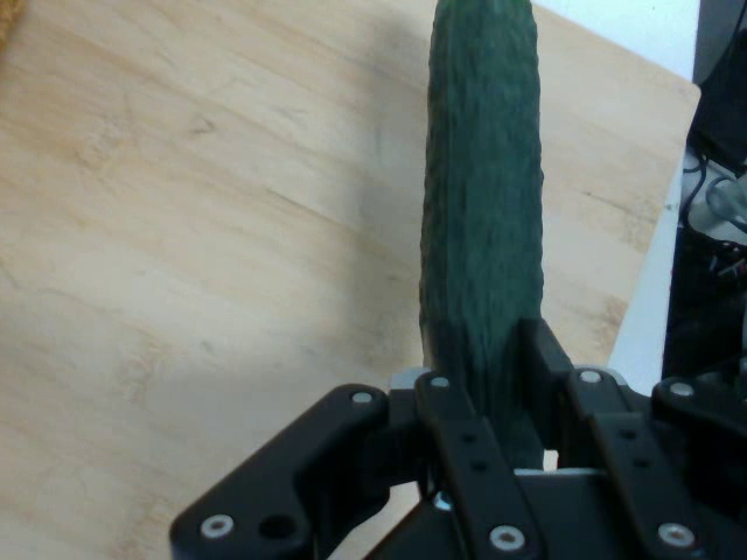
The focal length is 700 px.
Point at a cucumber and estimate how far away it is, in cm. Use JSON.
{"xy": [481, 242], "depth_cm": 19.7}
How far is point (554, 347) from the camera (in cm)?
17.5
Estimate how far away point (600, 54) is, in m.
0.333
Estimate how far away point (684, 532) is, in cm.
9.4
